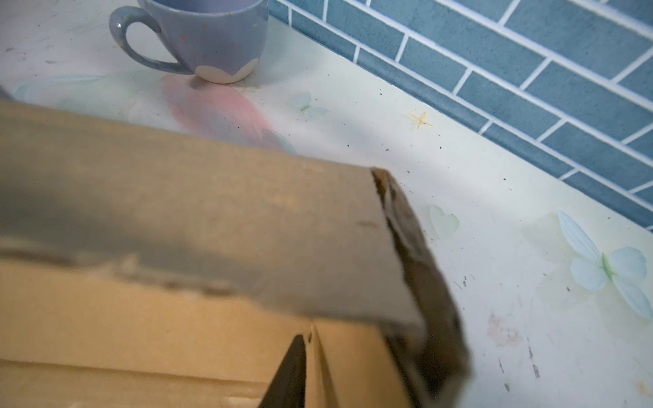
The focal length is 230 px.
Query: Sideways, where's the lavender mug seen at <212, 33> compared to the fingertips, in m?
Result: left 0.104
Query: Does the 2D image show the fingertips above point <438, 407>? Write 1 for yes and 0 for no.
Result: 1
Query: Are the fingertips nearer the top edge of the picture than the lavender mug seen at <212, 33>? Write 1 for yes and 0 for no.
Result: 0
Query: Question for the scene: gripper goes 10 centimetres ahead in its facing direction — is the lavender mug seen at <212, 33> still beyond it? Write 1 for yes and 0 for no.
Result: 1
